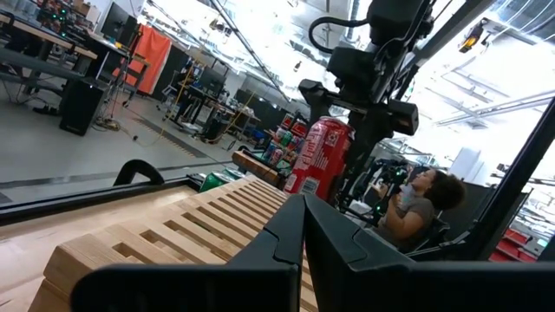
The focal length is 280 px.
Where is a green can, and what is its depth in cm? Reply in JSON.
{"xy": [218, 178], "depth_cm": 57.3}
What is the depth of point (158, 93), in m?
5.63
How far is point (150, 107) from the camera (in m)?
5.61
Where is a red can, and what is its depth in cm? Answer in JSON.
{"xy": [318, 168], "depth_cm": 37.1}
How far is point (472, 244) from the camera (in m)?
0.68
